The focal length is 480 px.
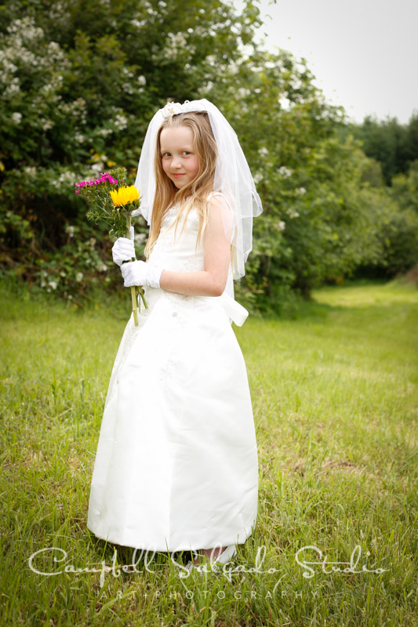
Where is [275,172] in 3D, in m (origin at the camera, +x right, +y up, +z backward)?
(1.09, 2.31, -7.91)

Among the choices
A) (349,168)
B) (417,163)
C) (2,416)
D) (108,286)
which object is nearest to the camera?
(2,416)

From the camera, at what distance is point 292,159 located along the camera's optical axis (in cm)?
905

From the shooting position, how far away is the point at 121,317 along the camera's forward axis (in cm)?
619

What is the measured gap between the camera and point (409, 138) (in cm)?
3981

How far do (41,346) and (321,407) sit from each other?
99.6 inches

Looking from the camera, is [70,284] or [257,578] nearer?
[257,578]

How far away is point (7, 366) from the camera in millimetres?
3816

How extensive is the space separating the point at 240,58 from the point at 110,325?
15.0 feet

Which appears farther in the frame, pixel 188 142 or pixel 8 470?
pixel 8 470

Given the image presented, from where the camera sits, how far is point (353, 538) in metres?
2.10

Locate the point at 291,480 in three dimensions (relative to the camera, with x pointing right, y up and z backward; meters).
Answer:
(0.44, -0.88, -2.56)

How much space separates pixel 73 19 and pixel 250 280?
4.36m

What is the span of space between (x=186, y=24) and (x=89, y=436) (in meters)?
5.65

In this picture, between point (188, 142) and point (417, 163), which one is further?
point (417, 163)

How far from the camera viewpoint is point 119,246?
1.96 m

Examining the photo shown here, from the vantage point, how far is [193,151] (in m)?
2.08

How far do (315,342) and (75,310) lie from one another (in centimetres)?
338

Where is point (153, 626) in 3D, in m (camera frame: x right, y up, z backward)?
(-0.18, -1.03, -1.59)

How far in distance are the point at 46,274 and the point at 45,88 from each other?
2.14 metres

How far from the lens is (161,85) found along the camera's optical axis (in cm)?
676

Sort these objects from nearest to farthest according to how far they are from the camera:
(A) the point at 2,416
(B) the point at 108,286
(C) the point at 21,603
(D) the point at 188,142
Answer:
1. (C) the point at 21,603
2. (D) the point at 188,142
3. (A) the point at 2,416
4. (B) the point at 108,286

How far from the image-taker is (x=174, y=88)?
6762mm
